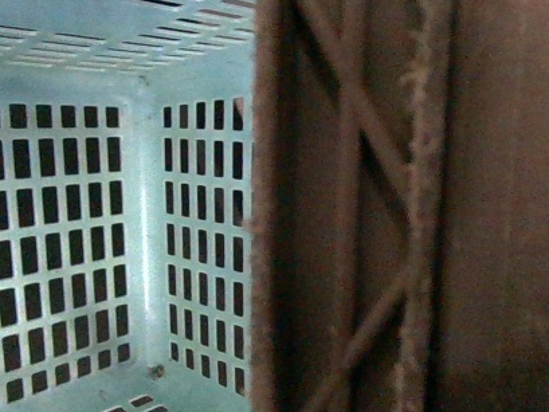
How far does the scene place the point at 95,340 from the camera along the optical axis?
35.3cm

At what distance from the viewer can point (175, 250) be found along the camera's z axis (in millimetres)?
355

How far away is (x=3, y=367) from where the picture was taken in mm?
317

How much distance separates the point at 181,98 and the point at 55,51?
0.087 meters

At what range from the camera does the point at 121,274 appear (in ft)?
1.176

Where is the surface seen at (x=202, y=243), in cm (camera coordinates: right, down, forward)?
(-4.5, 2.4, 33.9)

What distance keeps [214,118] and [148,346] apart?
165 millimetres

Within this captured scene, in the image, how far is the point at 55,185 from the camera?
1.069 ft

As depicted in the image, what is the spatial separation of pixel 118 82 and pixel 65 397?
7.78 inches

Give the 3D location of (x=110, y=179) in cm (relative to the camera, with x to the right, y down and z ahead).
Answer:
(-10.2, -1.7, 34.5)

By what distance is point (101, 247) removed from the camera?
13.75 inches

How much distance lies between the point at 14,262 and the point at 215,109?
0.145 m

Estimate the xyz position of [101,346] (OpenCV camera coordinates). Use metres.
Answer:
(-0.112, 0.092, 0.355)

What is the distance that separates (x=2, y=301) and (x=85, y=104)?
12.3 centimetres

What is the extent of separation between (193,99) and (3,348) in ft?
0.593

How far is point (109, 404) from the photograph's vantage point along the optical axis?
357 mm

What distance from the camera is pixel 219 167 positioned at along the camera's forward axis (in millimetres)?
323

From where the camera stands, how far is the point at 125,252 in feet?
1.178
